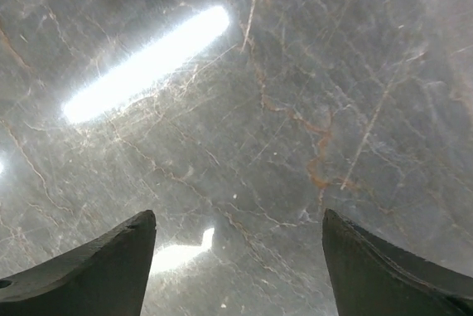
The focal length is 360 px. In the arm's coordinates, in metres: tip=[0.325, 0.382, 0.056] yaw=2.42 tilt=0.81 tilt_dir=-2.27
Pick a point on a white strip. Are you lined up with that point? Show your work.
White strip: pixel (175, 49)
Spot straight below the gripper: (239, 200)
Offset right in the picture ≈ -0.034 m
Offset up in the picture ≈ 0.081 m
Picture right, in the arm's axes = (cos(yaw), sin(yaw)) = (cos(2.42), sin(2.42)) = (-0.751, 0.661)
Picture up, in the arm's axes = (-sin(yaw), cos(yaw)) = (-0.661, -0.751)
Move = offset right × picture right + offset up × picture up = -0.034 × (-0.751, 0.661) + 0.081 × (-0.661, -0.751) = (-0.028, -0.083) m
New position = tip + move = (0.325, 0.382) + (-0.028, -0.083) = (0.297, 0.299) m
Length of the move = √((-0.028)² + (-0.083)²) = 0.088 m
Lined up (within 0.02 m)? 0.088 ≥ 0.02, so no
